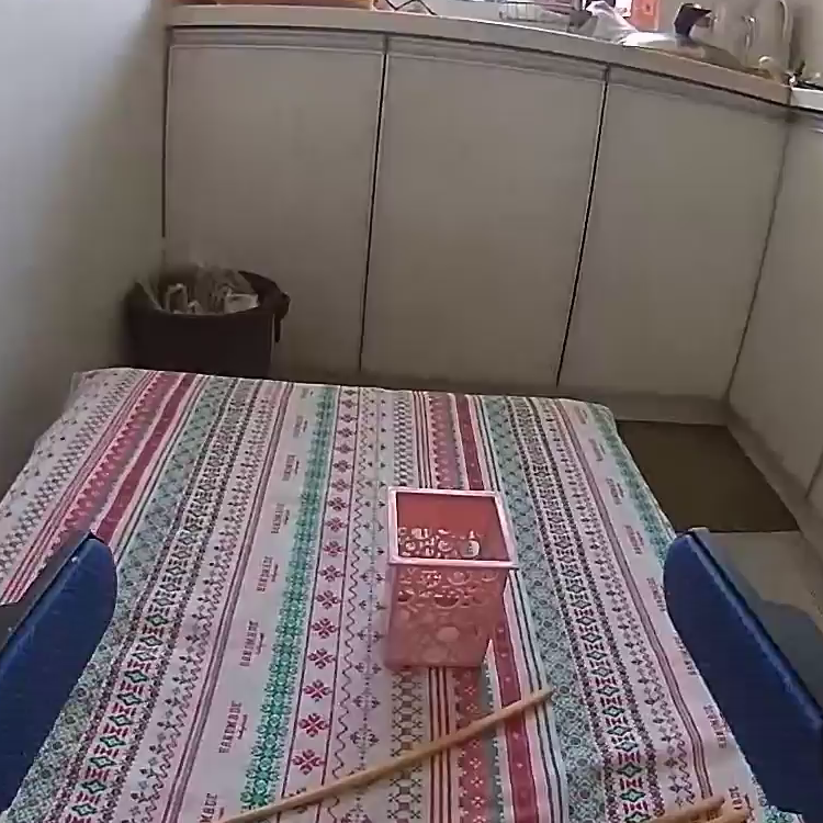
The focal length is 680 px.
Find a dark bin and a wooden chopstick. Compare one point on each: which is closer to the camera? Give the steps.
Dark bin: pixel (226, 344), depth ≈ 102.2 cm
Wooden chopstick: pixel (513, 710), depth ≈ 37.2 cm
Depths: 37.2 < 102.2
Answer: wooden chopstick
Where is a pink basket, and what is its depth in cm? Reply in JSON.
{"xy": [433, 617], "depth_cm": 39.0}
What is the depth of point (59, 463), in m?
0.55
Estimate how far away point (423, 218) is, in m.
1.20
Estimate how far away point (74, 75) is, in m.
0.76
